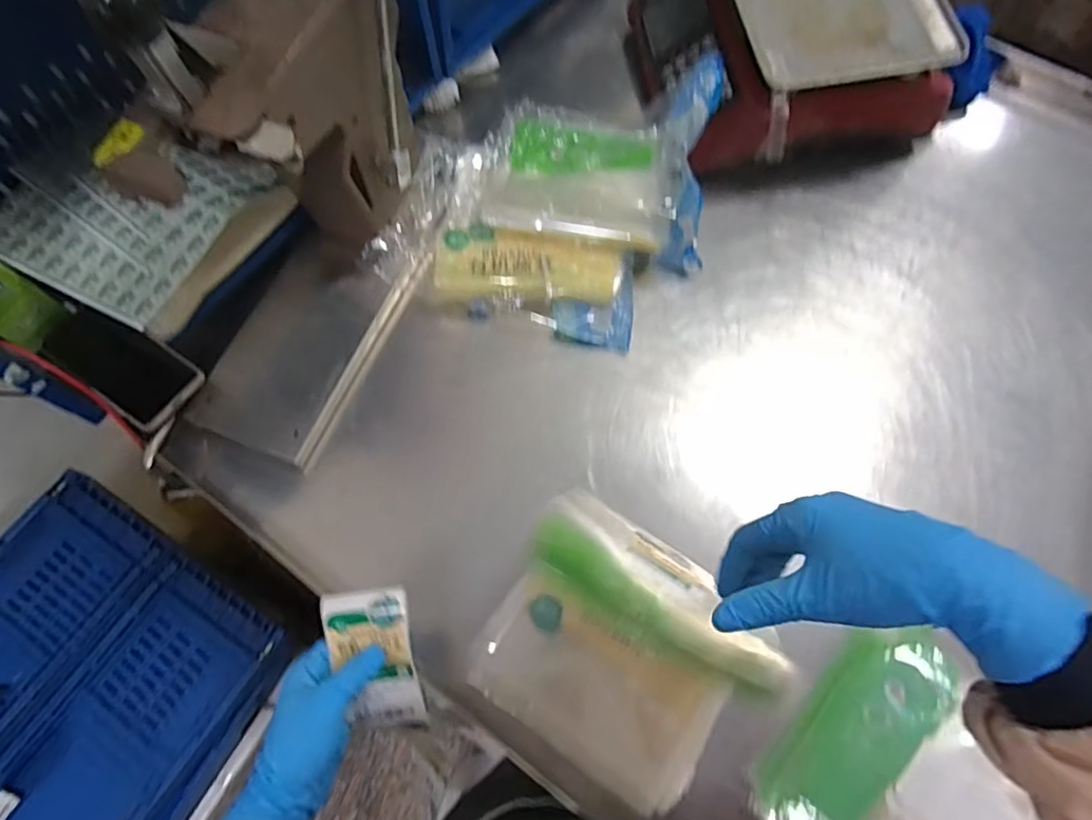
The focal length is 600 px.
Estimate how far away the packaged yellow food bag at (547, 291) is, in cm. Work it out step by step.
Edges: (433, 261), (632, 304)
Actual size: about 24.0 cm
Size in the image = sqrt((632 - 433)^2 + (304 - 261)^2) = 204 px
Depth = focal length * actual size / size in the image = 600 * 24.0 / 204 = 70.6 cm
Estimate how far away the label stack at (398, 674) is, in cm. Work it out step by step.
Edges: (360, 591), (385, 724)
Actual size: about 10.7 cm
Size in the image = sqrt((385 - 360)^2 + (724 - 591)^2) = 135 px
Depth = focal length * actual size / size in the image = 600 * 10.7 / 135 = 47.6 cm
